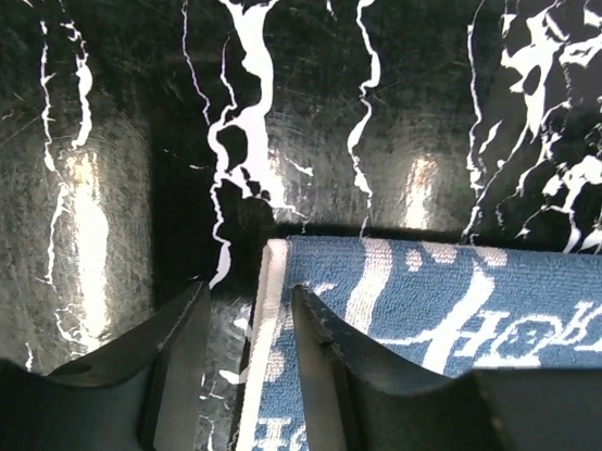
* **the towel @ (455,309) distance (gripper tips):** 79 millimeters
